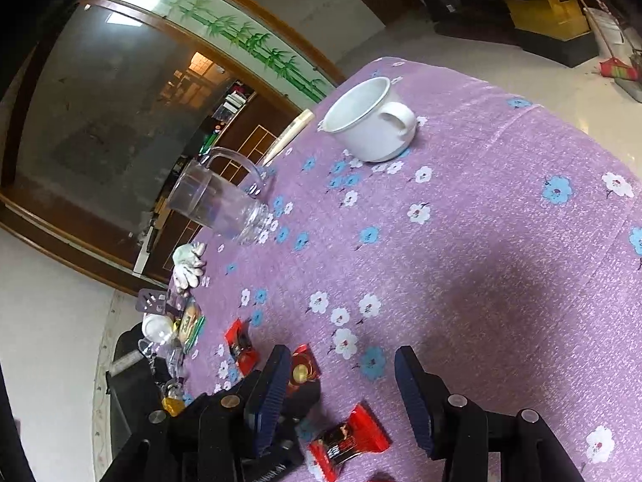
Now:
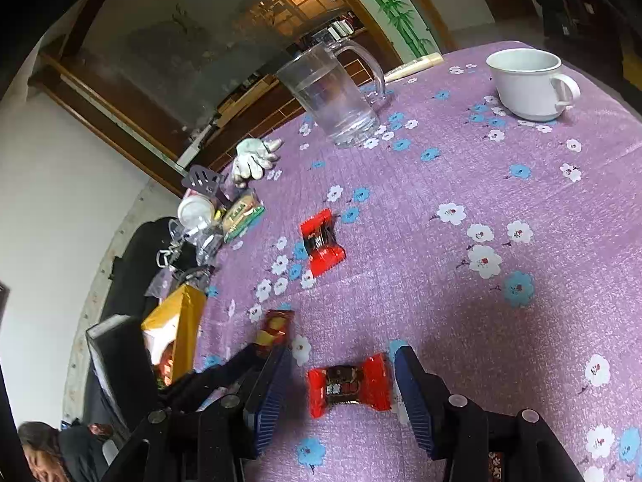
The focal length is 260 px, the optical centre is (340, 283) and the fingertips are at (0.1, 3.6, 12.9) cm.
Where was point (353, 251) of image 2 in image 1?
[263, 352]
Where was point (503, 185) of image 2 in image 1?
[354, 258]
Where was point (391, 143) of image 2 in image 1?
[276, 234]
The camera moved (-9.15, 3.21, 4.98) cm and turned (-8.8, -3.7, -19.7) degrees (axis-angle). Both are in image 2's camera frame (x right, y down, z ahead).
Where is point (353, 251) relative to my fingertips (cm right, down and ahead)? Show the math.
Same point in image 1: (263, 352)
Lens distortion: too large to triangulate
Estimated depth ≈ 23.1 cm
Right of the camera = (x - centre x) · depth / focal length = (353 - 340) · 23.1 / 260 = 1.2 cm
Down from the camera = (y - centre y) · depth / focal length = (251 - 283) · 23.1 / 260 = -2.8 cm
Offset = (right, down, depth) - fingertips = (1.2, -2.8, 23.1) - (0.1, 3.6, 12.9) = (1.1, -6.4, 10.2) cm
Between the fingers? no
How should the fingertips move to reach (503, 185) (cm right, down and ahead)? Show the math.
Same point in image 1: (354, 258)
Lens distortion: too large to triangulate
Estimated depth ≈ 16.9 cm
Right of the camera ≈ 13.2 cm
Down from the camera ≈ -7.9 cm
Offset = (right, down, depth) - fingertips = (13.2, -7.9, 16.9) - (0.1, 3.6, 12.9) = (13.1, -11.5, 4.0) cm
Between the fingers? no
